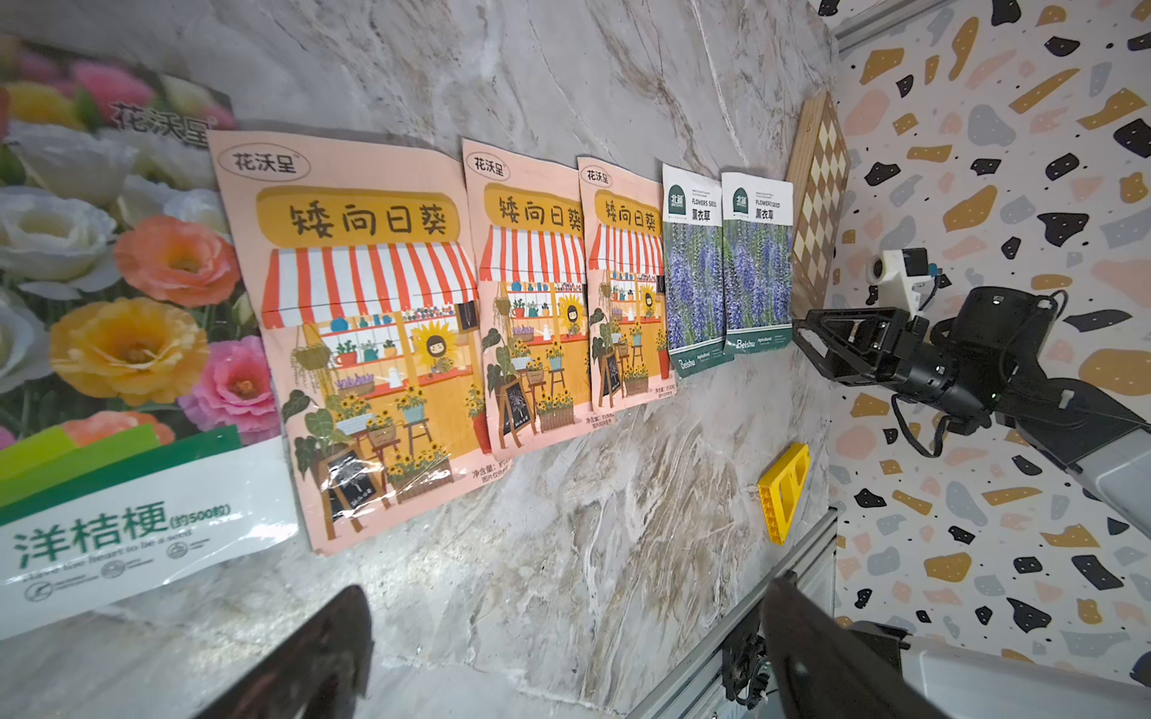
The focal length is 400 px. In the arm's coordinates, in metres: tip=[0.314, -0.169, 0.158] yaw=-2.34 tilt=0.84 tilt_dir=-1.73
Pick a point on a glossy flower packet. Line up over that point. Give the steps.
Glossy flower packet: at (138, 398)
Where the gripper would land: (375, 480)
Error right in the picture ≈ -0.080 m
Error up in the picture ≈ 0.042 m
Picture right, in the arm's axes = (cos(yaw), sin(yaw)) = (cos(-2.34), sin(-2.34)) = (-0.696, -0.718)
Picture up, in the arm's axes = (-sin(yaw), cos(yaw)) = (0.718, -0.696)
Move = error right × picture right + error up × picture up = -0.080 × (-0.696, -0.718) + 0.042 × (0.718, -0.696) = (0.086, 0.028) m
Goal = tip + move = (0.314, -0.169) + (0.086, 0.028) = (0.400, -0.141) m
Distance to move = √(0.086² + 0.028²) = 0.090 m
Lined up before the move (within 0.02 m)? 0.090 ≥ 0.02, so no
